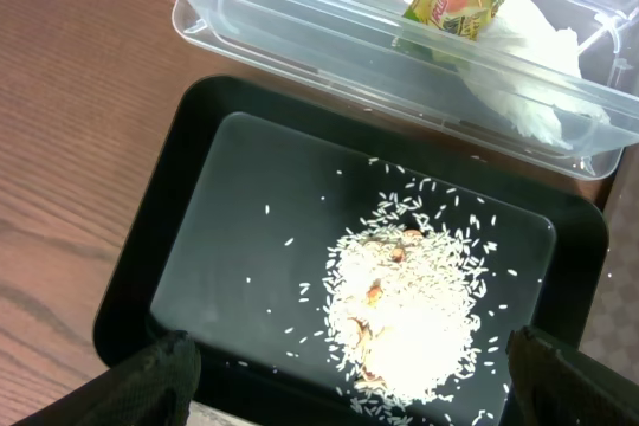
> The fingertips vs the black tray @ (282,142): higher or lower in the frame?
In the frame, the fingertips appear lower than the black tray @ (282,142).
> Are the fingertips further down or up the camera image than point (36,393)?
The fingertips are further up in the camera image.
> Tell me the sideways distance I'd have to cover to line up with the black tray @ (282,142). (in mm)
The side offset from the fingertips to the black tray @ (282,142) works out to 47 millimeters to the left.
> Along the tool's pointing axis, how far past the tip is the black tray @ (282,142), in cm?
The forward distance from the fingertips along the gripper's axis to the black tray @ (282,142) is 19.2 centimeters.
